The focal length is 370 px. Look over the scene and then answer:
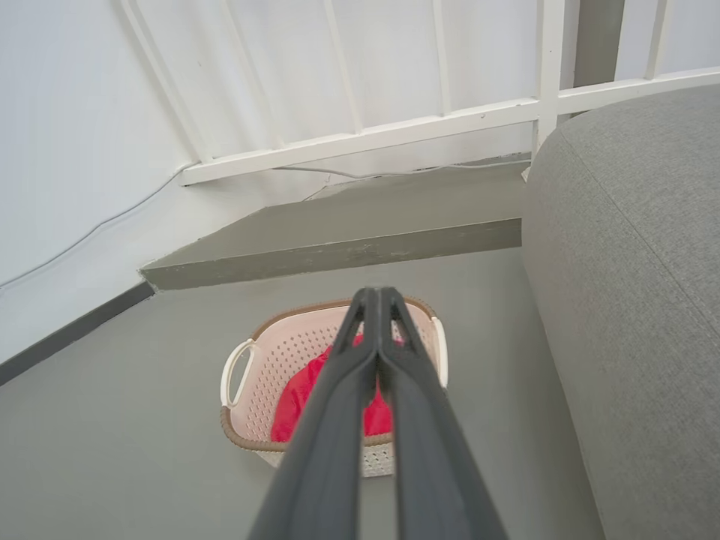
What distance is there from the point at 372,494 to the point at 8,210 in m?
0.896

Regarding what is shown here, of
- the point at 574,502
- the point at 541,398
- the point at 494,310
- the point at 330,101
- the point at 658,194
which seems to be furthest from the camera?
the point at 330,101

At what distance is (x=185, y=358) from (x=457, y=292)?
0.573m

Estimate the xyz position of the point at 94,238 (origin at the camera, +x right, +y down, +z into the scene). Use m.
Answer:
(-0.623, -0.075, 0.856)

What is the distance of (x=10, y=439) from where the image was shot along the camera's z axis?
2.297ft

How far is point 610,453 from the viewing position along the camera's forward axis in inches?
10.93

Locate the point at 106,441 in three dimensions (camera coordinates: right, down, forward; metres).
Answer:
(-0.449, 0.305, 0.642)

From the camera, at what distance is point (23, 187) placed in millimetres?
742

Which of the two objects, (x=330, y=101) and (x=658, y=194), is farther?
(x=330, y=101)

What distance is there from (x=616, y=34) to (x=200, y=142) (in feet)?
3.288

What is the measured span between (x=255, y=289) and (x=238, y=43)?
0.530 m

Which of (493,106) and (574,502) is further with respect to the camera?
(493,106)

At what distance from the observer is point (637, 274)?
0.270m

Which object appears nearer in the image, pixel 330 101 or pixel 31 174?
pixel 31 174

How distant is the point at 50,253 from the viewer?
2.674 feet

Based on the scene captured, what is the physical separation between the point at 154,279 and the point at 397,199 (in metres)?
0.667

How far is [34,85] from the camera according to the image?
69.0 cm

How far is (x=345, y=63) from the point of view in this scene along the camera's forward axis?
2.417 ft

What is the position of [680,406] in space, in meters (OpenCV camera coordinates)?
(0.192, 0.082, 0.210)

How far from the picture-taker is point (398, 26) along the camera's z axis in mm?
860

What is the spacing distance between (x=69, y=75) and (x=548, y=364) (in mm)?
1035

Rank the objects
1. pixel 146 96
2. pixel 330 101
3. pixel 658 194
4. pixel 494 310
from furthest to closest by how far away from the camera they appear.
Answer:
pixel 330 101 → pixel 146 96 → pixel 494 310 → pixel 658 194

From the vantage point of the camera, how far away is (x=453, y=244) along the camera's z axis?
0.797m
